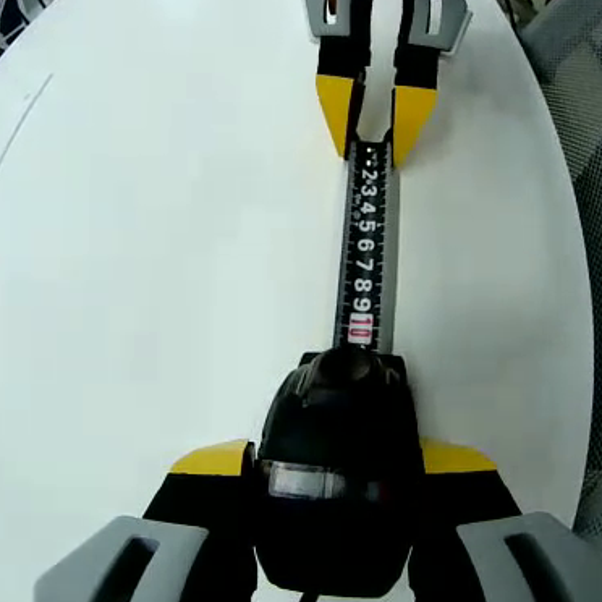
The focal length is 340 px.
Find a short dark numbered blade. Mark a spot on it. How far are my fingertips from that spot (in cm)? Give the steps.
Where the fingertips would meet: pixel (359, 435), depth: about 11.6 cm
Short dark numbered blade: pixel (369, 238), depth: about 17.8 cm
Ahead = object depth - fingertip depth = 17.8 - 11.6 = 6.2 cm
Right of the fingertips: about 0.7 cm
Down from the fingertips: about -7.8 cm
Total distance = sqrt(ahead^2 + right^2 + down^2) = sqrt(6.2^2 + 0.7^2 + (-7.8)^2) = 10.0 cm
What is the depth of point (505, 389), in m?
0.152
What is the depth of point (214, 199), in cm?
20.1
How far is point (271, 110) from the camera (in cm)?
21.8
